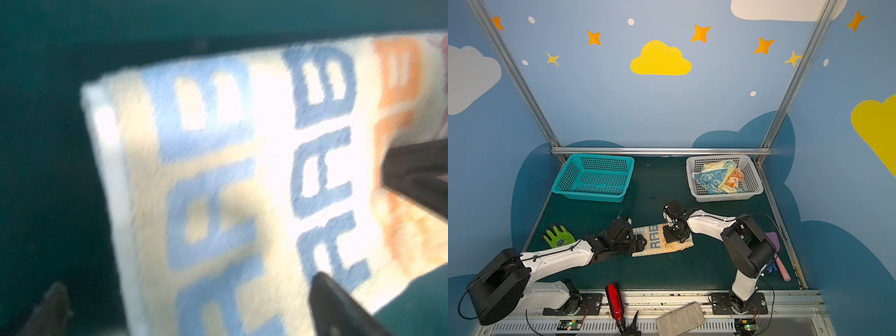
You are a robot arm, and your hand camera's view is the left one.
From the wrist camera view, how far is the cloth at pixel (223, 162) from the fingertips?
4.2 centimeters.
